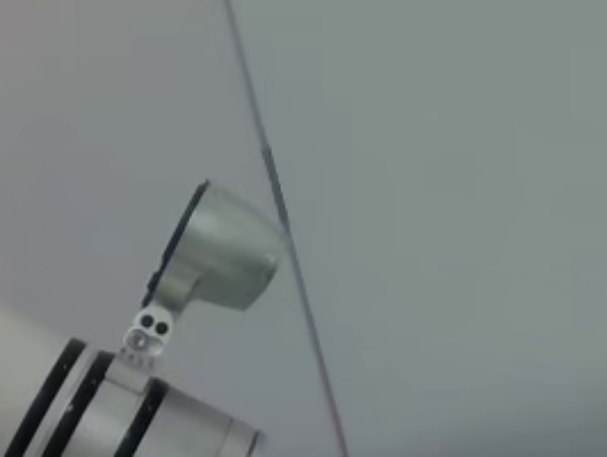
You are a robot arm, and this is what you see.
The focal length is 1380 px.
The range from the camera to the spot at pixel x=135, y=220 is 30.8 inches.
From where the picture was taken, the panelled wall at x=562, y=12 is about 32.3 inches away.
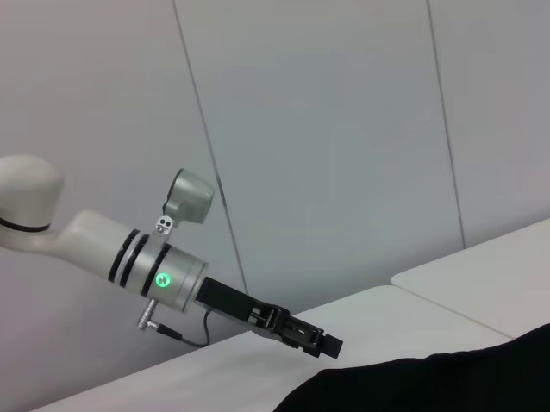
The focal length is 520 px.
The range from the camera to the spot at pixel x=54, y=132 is 27.8 inches.
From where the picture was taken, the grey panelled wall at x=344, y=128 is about 33.0 inches away.
